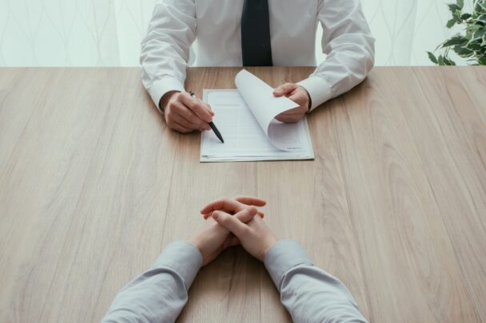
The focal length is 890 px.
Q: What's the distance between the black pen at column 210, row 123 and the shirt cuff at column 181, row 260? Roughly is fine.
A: Between the black pen at column 210, row 123 and the shirt cuff at column 181, row 260, the distance is 1 ft.
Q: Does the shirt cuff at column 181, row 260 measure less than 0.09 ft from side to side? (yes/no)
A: No
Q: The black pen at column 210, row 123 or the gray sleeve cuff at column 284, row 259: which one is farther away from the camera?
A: Between the black pen at column 210, row 123 and the gray sleeve cuff at column 284, row 259, the one lying at greater depth is the black pen.
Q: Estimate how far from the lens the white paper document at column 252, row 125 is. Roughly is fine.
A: The camera's distance to the white paper document at column 252, row 125 comes out to 6 ft.
